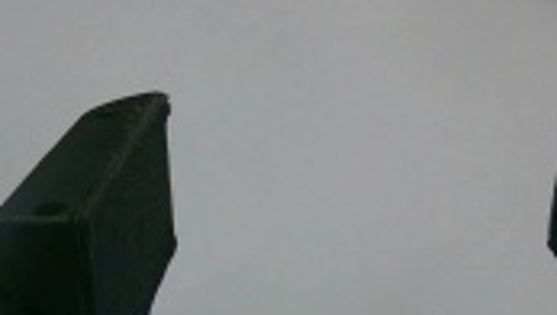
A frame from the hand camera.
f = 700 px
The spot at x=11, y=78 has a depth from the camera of 0.317 m.
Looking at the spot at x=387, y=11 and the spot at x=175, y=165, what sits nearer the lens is the spot at x=175, y=165.
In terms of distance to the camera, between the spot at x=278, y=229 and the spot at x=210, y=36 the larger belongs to the spot at x=210, y=36.
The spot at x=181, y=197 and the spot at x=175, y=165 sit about 0.018 m from each other.
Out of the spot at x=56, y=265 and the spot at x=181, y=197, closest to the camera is the spot at x=56, y=265.
